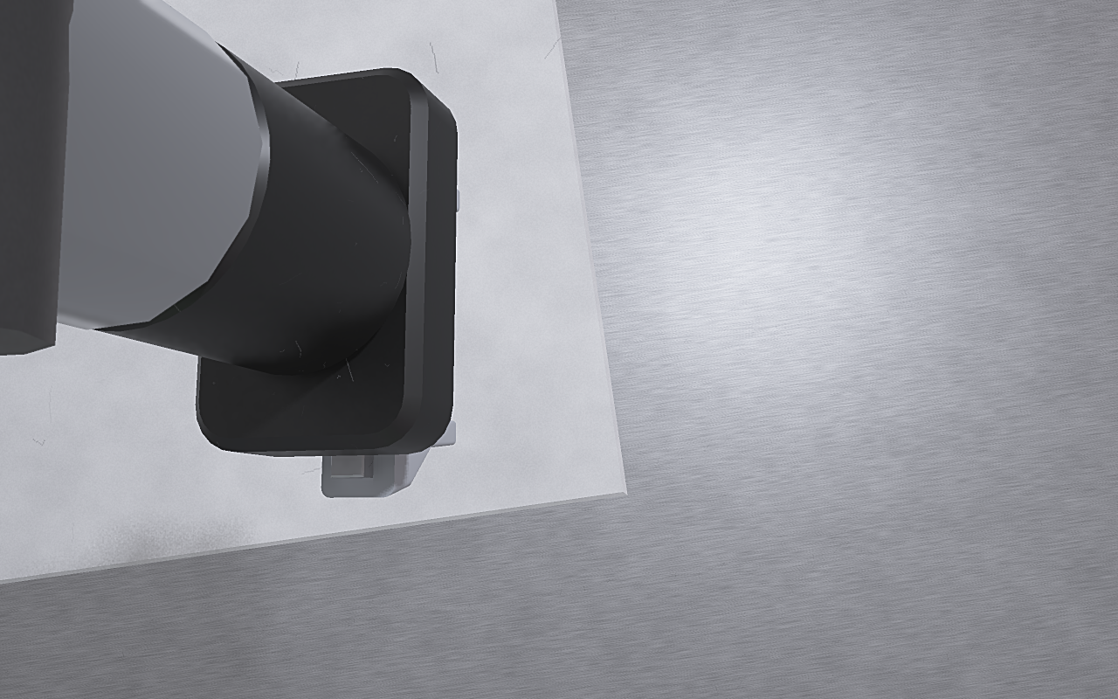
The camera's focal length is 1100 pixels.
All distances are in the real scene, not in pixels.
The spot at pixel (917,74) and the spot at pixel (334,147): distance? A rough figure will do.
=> Roughly 142 cm.
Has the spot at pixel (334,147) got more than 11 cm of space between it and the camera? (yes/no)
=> Yes.
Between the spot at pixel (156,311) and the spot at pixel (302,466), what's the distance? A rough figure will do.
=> Roughly 36 cm.
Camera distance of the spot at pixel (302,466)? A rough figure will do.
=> Roughly 54 cm.
